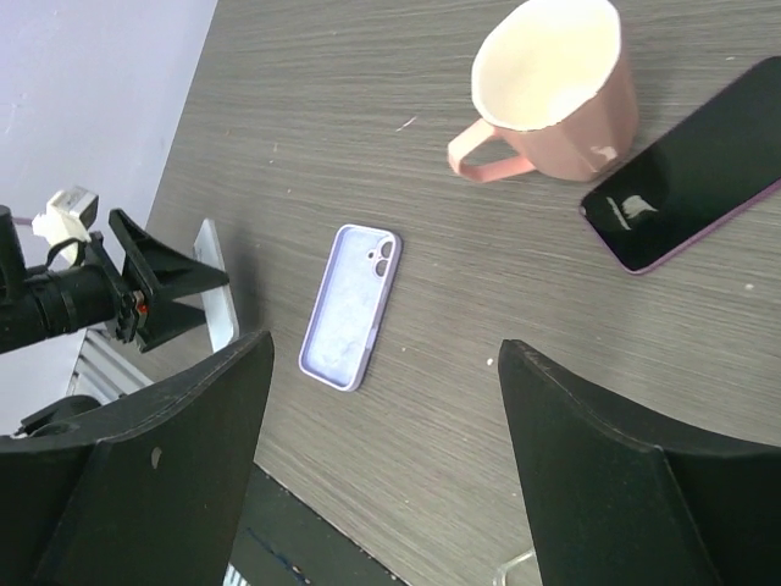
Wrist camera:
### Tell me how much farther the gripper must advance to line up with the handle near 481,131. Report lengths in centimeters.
18.1

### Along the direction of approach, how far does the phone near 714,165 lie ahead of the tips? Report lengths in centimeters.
17.0

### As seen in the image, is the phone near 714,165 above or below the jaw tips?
above

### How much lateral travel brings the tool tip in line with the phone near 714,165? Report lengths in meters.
0.204 to the right

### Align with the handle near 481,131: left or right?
right

